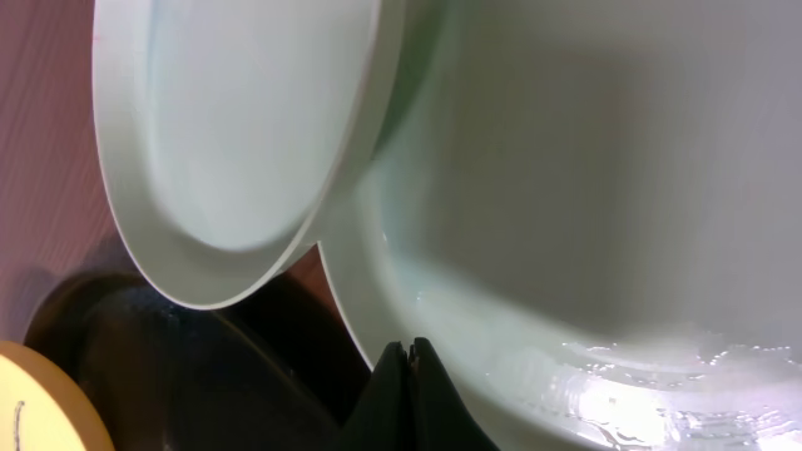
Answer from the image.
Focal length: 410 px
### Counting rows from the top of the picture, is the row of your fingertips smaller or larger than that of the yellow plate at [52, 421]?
smaller

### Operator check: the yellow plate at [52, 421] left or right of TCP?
left

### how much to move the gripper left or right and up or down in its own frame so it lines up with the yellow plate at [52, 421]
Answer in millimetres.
208 to the left, then 138 down

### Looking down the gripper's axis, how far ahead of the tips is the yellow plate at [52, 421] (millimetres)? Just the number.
98

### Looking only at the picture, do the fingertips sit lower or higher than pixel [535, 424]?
higher

